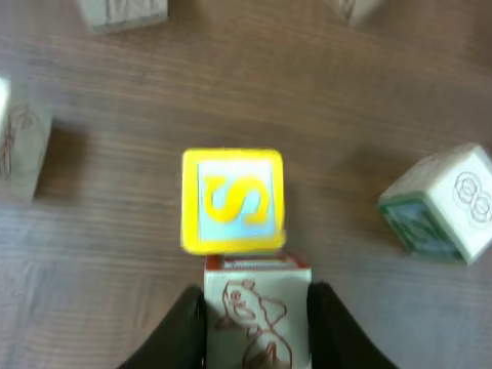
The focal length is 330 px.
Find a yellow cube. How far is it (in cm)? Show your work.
Location: (233, 191)
Edge pixels: (233, 149), (233, 252)
Size in the image = 252 - 149 = 103 px
Real size ≈ 3.1 cm
Depth = focal length · real size / size in the image = 330 · 3.1 / 103 = 9.9 cm
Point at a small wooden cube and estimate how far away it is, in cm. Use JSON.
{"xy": [449, 205], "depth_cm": 11.2}
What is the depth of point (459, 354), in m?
0.142
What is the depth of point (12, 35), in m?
0.122
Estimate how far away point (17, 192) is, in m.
0.103
